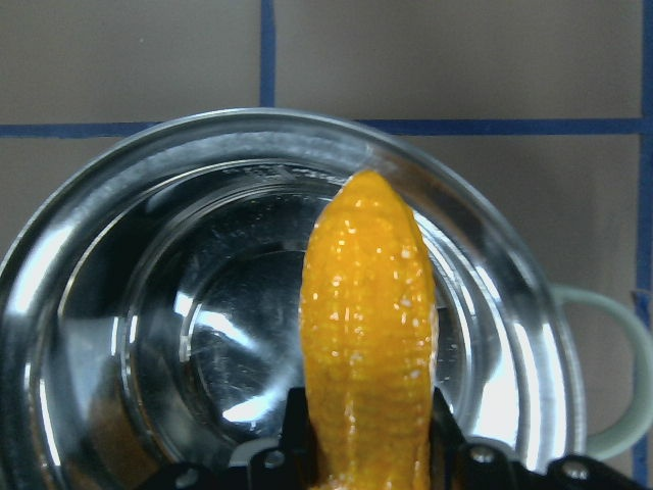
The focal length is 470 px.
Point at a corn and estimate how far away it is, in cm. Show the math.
Position in the image: (368, 324)
Edges: (300, 330), (436, 330)
Size in pixels = 436 - 300 = 136 px
Physical size ~ 3.8 cm
Depth = focal length * physical size / size in pixels = 470 * 3.8 / 136 = 13.1 cm
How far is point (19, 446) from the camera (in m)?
0.197
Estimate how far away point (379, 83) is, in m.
0.306
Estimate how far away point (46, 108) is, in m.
0.322
